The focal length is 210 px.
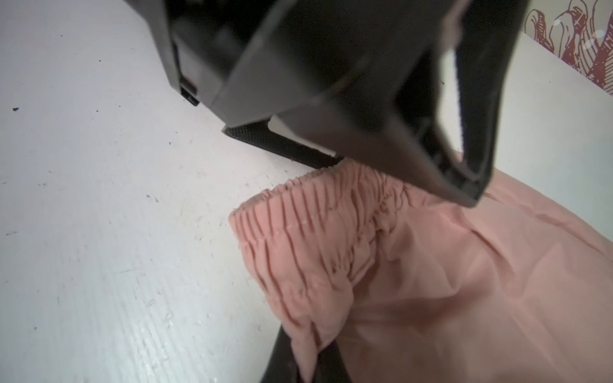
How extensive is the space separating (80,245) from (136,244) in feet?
0.102

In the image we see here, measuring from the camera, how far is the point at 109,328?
118mm

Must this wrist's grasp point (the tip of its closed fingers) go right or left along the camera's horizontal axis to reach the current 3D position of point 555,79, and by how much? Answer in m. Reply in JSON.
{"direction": "right", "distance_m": 0.366}

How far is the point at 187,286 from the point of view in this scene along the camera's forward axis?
0.433 feet

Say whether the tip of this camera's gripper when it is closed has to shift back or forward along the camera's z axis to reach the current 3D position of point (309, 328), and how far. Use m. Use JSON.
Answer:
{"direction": "back", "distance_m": 0.022}

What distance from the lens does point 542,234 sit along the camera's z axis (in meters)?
0.165

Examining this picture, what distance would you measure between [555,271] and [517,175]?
0.100 meters

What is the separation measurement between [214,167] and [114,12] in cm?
21.4

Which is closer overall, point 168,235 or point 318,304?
point 318,304

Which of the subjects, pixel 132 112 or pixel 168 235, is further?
pixel 132 112

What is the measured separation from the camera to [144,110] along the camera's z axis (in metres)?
0.180

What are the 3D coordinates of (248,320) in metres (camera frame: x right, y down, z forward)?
(-0.035, 0.075, 0.129)

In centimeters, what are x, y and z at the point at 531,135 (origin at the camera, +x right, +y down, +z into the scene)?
(26.1, -5.7, 24.7)

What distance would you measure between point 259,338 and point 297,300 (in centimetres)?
6.7

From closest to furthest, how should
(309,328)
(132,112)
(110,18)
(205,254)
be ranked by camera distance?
(309,328)
(205,254)
(132,112)
(110,18)

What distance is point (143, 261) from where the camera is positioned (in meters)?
0.134

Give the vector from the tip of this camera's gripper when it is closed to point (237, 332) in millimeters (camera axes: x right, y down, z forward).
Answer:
(-39, 29, 32)

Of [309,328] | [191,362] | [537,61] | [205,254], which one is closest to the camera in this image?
[309,328]

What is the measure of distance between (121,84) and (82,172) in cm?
8.4

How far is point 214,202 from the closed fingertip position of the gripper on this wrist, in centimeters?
9.9

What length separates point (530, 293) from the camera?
14.9 centimetres

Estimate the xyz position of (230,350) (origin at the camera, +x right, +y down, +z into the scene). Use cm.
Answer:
(-4.3, 8.6, 12.2)

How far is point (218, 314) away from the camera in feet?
0.421

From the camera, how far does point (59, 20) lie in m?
0.210

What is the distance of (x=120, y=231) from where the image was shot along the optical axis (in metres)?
0.139

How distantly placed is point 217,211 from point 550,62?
0.521 m

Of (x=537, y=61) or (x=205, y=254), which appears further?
(x=537, y=61)
